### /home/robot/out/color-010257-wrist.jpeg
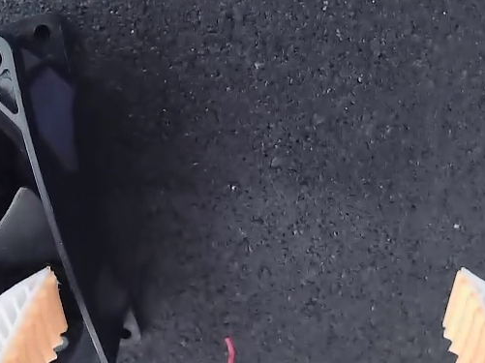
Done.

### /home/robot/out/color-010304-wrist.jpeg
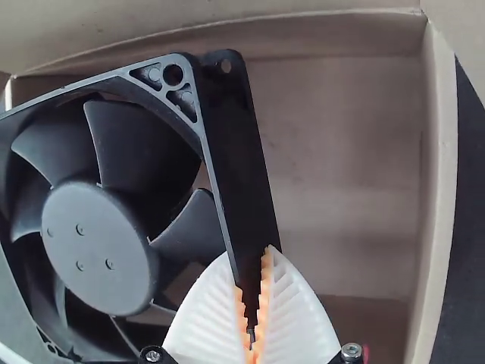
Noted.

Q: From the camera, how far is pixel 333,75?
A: 18.8 centimetres
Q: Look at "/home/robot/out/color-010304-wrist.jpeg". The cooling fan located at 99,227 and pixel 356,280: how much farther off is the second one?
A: 6.6 centimetres
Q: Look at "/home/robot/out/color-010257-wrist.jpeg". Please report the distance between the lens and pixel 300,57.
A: 11.5 centimetres
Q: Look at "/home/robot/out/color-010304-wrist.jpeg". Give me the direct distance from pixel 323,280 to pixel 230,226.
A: 10.6 centimetres
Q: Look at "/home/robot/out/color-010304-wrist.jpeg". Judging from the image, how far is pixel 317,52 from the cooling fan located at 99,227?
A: 12.0 centimetres
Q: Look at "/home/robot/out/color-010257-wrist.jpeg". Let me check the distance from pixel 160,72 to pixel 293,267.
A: 6.0 centimetres
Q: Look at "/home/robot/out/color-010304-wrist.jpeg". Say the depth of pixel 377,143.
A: 18.7 centimetres
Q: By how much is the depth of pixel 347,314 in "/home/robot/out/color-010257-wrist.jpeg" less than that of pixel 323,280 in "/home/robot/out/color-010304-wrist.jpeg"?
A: 6.9 centimetres
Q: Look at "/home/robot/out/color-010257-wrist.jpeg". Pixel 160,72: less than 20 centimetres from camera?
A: yep
